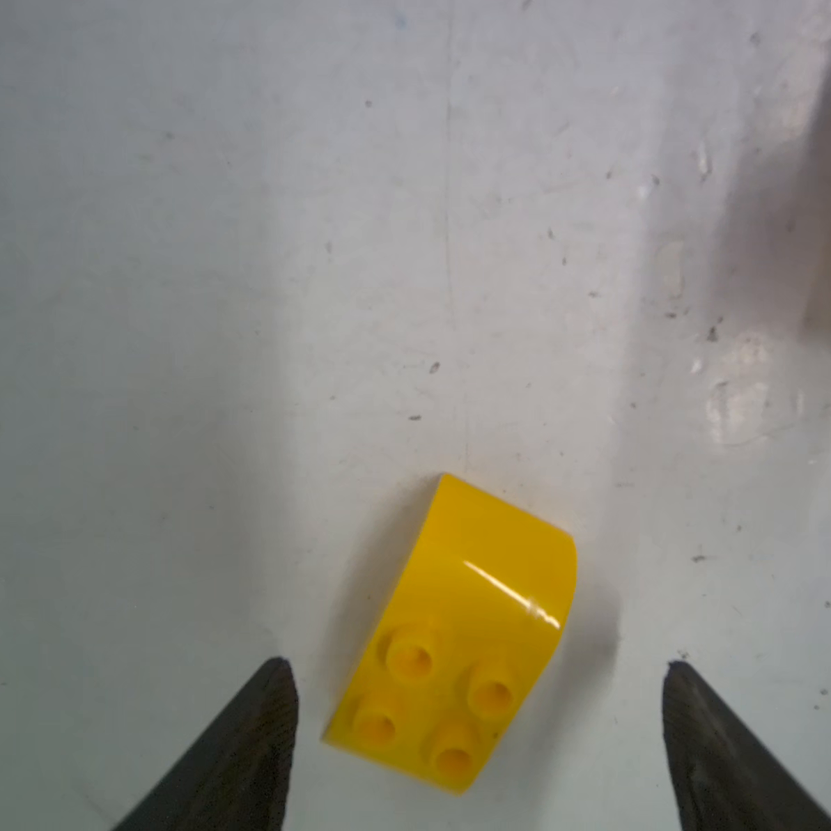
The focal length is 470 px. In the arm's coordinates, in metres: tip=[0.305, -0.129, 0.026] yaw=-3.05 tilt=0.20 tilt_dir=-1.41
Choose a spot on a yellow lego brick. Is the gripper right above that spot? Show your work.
Yellow lego brick: at (469, 631)
Going straight down, the gripper lands at: (485, 682)
Error right in the picture ~ -0.003 m
Error up in the picture ~ 0.020 m
Picture right, in the arm's axes = (cos(yaw), sin(yaw)) = (cos(-3.05), sin(-3.05)) = (-0.996, -0.091)
Picture up, in the arm's axes = (-sin(yaw), cos(yaw)) = (0.091, -0.996)
Move = error right * picture right + error up * picture up = -0.003 * (-0.996, -0.091) + 0.020 * (0.091, -0.996) = (0.005, -0.020) m
Target = tip + move = (0.305, -0.129) + (0.005, -0.020) = (0.310, -0.149) m
Distance to move = sqrt(0.005**2 + (-0.020)**2) = 0.021 m
Lined up (within 0.02 m)? 0.021 >= 0.02, so no
